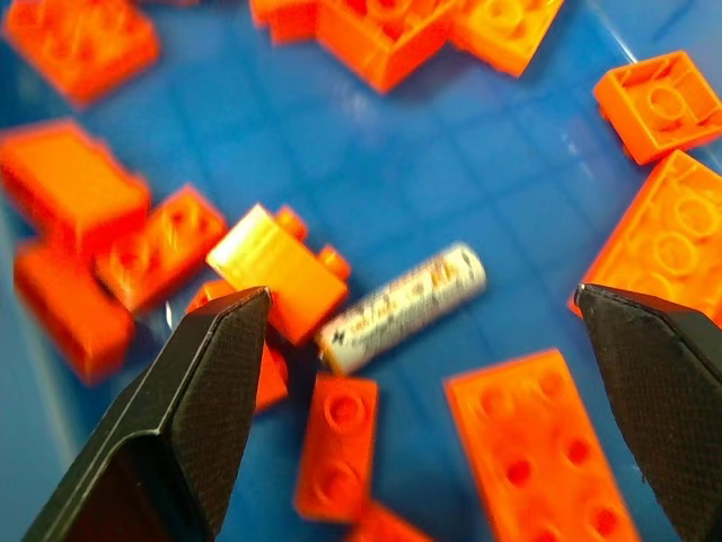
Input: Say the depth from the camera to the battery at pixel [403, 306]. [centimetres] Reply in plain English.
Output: Looking through the camera, the battery at pixel [403, 306] is about 11 centimetres away.
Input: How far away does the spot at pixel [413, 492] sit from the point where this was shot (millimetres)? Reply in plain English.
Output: The spot at pixel [413, 492] is at a depth of 104 millimetres.
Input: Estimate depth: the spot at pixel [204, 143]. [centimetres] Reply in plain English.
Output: Along the camera's viewing axis, the spot at pixel [204, 143] is 13 centimetres out.
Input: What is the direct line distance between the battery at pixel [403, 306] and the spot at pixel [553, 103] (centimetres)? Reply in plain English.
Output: distance from the battery at pixel [403, 306] to the spot at pixel [553, 103] is roughly 10 centimetres
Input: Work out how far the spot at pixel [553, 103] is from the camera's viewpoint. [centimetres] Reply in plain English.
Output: The spot at pixel [553, 103] is at a depth of 16 centimetres.
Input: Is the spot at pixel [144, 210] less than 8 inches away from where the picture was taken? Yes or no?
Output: yes
